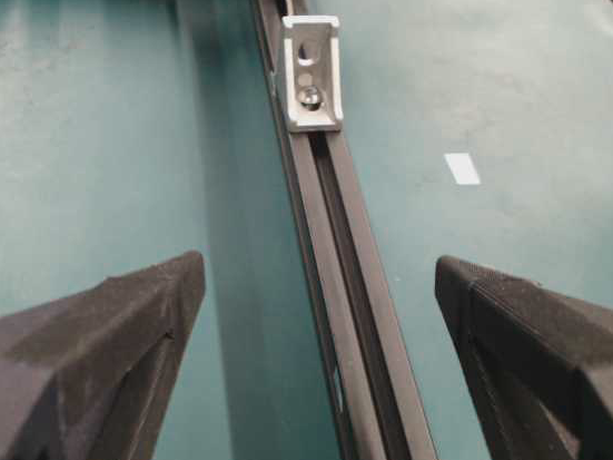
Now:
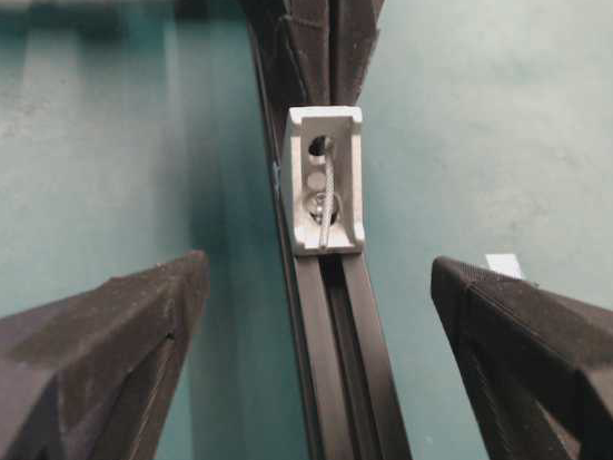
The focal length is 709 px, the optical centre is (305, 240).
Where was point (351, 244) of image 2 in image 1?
[332, 123]
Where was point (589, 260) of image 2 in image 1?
[530, 157]
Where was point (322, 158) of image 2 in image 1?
[308, 61]
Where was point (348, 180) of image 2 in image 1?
[329, 73]
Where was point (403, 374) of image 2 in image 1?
[377, 237]
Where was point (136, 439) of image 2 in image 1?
on the gripper
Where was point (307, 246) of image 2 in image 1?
[299, 124]
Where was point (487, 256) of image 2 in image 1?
[446, 156]
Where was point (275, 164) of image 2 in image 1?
[271, 72]
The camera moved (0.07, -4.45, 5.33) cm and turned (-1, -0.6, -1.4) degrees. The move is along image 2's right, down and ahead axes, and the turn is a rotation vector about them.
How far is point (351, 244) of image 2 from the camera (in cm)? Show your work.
In image 1: (332, 123)
Lens distortion: small
With the camera's turn undone = (332, 123) rotated by (1, 0.6, 1.4) degrees = (343, 111)
Disparity in y = 111 − 244 = -133 px
Pixels from centre = 111 − 240 = -129 px
Depth = (focal length × move down − pixels from centre × move ahead) ÷ disparity = (709 × (-4.45) − (-129) × 5.33) ÷ (-133) = (-3155.05 − (-687.57)) ÷ (-133) = -2467.48 ÷ (-133) = 18.6 cm
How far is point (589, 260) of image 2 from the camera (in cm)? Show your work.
In image 1: (530, 157)
Lens distortion: small
With the camera's turn undone = (530, 157) rotated by (1, 0.6, 1.4) degrees = (541, 150)
Disparity in y = 150 − 260 = -110 px
Pixels from centre = 150 − 240 = -90 px
Depth = (focal length × move down − pixels from centre × move ahead) ÷ disparity = (709 × (-4.45) − (-90) × 5.33) ÷ (-110) = (-3155.05 − (-479.7)) ÷ (-110) = -2675.35 ÷ (-110) = 24.3 cm
